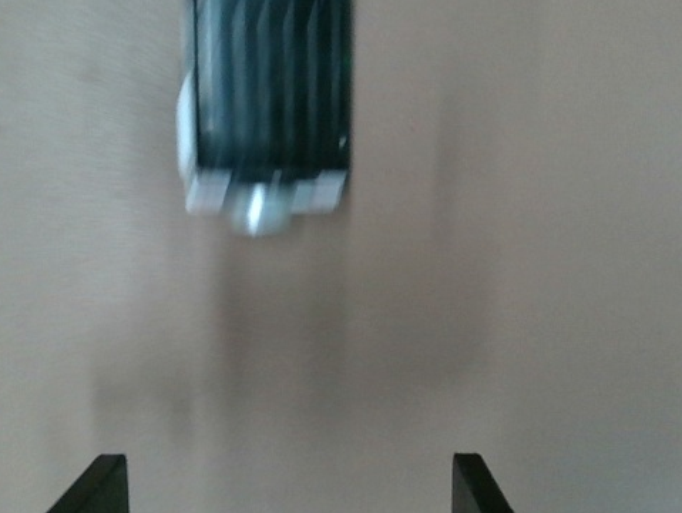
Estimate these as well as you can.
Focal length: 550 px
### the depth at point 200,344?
7.9 inches

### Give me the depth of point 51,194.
7.2 inches

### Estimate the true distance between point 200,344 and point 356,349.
2.3 inches

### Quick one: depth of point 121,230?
7.5 inches

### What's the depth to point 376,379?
8.4 inches

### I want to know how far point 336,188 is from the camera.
7.8 inches

